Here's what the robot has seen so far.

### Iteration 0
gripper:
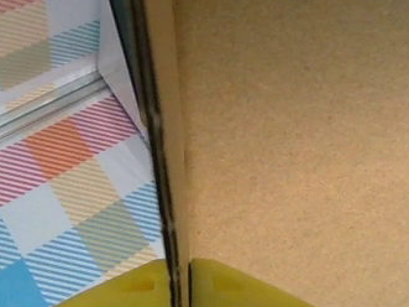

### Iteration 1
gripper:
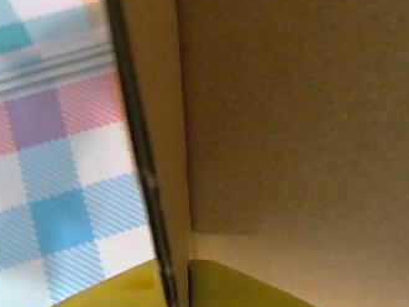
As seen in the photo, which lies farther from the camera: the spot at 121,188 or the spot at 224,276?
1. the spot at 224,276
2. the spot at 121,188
2.
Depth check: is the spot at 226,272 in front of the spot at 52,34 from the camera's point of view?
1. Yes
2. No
1.
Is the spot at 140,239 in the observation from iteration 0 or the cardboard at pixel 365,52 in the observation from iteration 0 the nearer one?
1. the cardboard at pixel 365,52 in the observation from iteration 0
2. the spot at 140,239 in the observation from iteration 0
1.
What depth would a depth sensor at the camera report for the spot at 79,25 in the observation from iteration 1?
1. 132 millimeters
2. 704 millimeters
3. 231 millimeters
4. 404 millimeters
2.
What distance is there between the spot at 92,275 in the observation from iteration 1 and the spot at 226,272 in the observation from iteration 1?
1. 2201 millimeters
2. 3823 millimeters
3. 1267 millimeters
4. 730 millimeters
4.
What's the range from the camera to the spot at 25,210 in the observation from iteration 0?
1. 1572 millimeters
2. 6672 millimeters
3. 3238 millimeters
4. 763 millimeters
4.
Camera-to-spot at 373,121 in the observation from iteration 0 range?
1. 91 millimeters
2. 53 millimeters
1.
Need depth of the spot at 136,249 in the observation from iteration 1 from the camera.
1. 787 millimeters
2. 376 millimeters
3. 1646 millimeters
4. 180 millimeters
1.
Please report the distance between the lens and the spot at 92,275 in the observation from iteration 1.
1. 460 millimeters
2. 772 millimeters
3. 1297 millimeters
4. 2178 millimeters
2.
